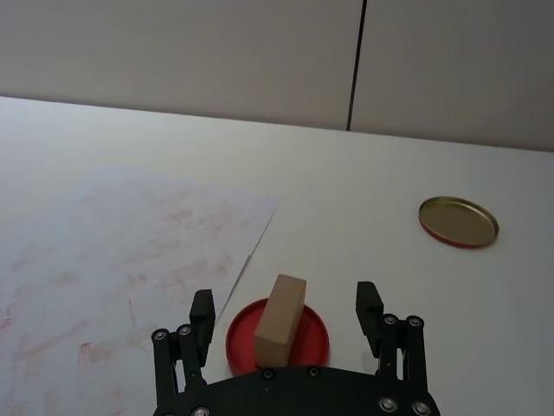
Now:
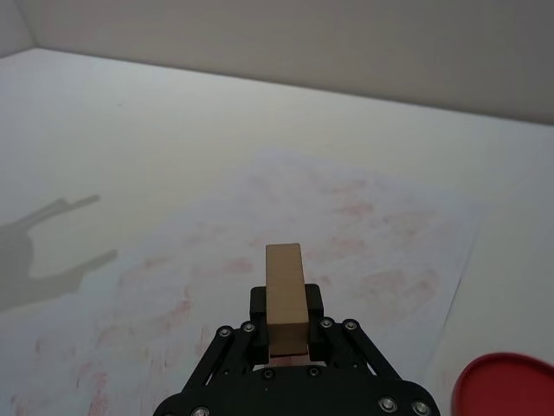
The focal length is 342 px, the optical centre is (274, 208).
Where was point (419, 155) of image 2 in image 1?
[236, 165]
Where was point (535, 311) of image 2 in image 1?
[296, 273]
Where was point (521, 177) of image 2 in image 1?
[309, 175]
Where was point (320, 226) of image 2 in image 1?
[144, 234]
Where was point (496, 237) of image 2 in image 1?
[281, 223]
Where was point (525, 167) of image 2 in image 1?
[313, 167]
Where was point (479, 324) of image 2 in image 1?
[256, 289]
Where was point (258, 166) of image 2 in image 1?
[93, 188]
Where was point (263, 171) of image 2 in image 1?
[98, 192]
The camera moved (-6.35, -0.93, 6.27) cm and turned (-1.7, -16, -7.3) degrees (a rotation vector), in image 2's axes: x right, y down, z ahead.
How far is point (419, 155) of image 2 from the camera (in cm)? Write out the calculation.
Same point in image 1: (236, 165)
Lens distortion: small
Without the rotation = (236, 165) rotated by (1.7, 16, 7.3) degrees = (339, 156)
Disparity in x = 339 - 419 = -80 px
Pixels from centre = 339 - 274 = 65 px
Depth = (focal length * move right - pixels from centre * move ahead) / disparity = (342 * (-6.35) - 65 * 6.27) / (-80) = (-2171.7 - 407.55) / (-80) = -2579.25 / (-80) = 32.2 cm
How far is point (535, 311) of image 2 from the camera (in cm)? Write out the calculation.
Same point in image 1: (296, 273)
Lens distortion: small
Without the rotation = (296, 273) rotated by (1.7, 16, 7.3) degrees = (387, 275)
Disparity in x = 387 - 535 = -148 px
Pixels from centre = 387 - 274 = 113 px
Depth = (focal length * move right - pixels from centre * move ahead) / disparity = (342 * (-6.35) - 113 * 6.27) / (-148) = (-2171.7 - 708.51) / (-148) = -2880.21 / (-148) = 19.5 cm
